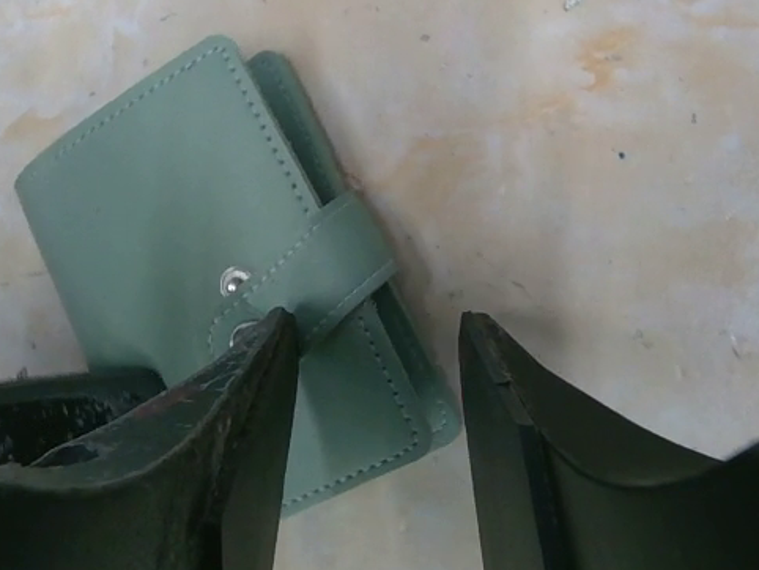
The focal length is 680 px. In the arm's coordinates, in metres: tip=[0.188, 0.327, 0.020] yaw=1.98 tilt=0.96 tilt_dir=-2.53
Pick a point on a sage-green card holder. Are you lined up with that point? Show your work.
Sage-green card holder: pixel (203, 225)
Going straight down, the gripper lands at: (384, 324)
Offset right in the picture ~ -0.043 m
Offset up in the picture ~ 0.022 m
Picture right, in the arm's axes = (cos(yaw), sin(yaw)) = (cos(1.98), sin(1.98)) = (-0.398, 0.917)
Picture up, in the arm's axes = (-sin(yaw), cos(yaw)) = (-0.917, -0.398)
Move = offset right * picture right + offset up * picture up = -0.043 * (-0.398, 0.917) + 0.022 * (-0.917, -0.398) = (-0.003, -0.048) m
New position = tip + move = (0.188, 0.327) + (-0.003, -0.048) = (0.185, 0.279) m
Length of the move = sqrt((-0.003)**2 + (-0.048)**2) = 0.048 m
Lined up (within 0.02 m)? 0.048 >= 0.02, so no
